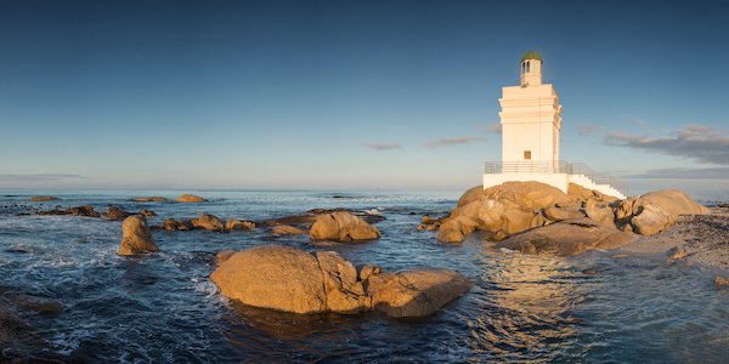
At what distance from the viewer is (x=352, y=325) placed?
7094 mm

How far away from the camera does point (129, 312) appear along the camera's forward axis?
7.64 meters

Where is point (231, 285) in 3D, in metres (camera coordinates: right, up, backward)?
(-3.06, -2.39, -8.69)

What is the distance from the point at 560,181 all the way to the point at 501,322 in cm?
2441

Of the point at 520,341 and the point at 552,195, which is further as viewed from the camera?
the point at 552,195

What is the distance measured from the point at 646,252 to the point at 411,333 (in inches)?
406

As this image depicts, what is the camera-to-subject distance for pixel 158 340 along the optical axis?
634cm

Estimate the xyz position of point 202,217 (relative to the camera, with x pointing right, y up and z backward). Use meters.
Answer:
(-10.03, -2.22, -23.36)

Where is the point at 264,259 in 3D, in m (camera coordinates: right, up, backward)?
(-2.32, -1.79, -8.76)

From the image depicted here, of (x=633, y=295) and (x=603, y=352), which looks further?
(x=633, y=295)

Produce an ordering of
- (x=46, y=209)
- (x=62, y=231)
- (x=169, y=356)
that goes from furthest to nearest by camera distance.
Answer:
(x=46, y=209)
(x=62, y=231)
(x=169, y=356)

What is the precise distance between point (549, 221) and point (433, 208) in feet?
90.6

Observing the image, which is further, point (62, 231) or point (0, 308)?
point (62, 231)

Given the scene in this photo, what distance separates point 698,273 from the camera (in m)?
9.66

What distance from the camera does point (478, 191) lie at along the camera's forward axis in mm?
29859

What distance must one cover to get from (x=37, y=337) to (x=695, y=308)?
1163 centimetres

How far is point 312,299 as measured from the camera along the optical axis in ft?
25.9

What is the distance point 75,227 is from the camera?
22.2 meters

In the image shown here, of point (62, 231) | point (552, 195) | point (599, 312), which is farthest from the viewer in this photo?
point (552, 195)

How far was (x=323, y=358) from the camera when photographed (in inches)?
226

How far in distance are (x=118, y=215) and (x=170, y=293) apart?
25.5m

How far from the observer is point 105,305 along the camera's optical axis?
26.2ft

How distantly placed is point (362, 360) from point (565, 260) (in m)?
9.71
